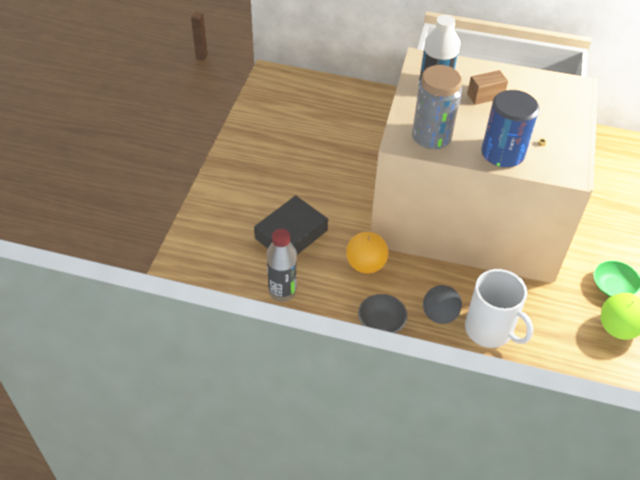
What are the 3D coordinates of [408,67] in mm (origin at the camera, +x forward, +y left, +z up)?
(1485, -164, 319)

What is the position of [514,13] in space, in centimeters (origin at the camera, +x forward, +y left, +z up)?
(162.6, -39.4, 45.9)

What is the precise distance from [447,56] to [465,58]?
15.6 centimetres

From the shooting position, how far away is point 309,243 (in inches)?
60.02

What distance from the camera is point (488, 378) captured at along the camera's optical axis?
2.456 feet

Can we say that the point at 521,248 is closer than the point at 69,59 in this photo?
Yes

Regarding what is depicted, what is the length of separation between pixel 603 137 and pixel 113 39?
221.8cm

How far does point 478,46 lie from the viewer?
5.334 ft

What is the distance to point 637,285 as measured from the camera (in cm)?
146.4

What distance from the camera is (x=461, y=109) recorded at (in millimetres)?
1414

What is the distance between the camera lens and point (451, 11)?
166.1cm

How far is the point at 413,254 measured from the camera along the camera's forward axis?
1.520 meters

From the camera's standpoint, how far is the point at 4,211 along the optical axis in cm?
269.0

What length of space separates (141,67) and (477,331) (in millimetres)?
2222

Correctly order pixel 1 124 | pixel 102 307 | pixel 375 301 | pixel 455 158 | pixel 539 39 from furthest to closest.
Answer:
pixel 1 124 > pixel 539 39 > pixel 375 301 > pixel 455 158 > pixel 102 307

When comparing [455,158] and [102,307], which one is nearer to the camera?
[102,307]

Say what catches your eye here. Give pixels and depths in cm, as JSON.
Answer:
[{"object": "ball", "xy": [442, 304], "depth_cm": 137.4}, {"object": "block", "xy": [486, 86], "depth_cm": 139.4}]

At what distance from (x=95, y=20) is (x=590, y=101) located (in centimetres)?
250.1
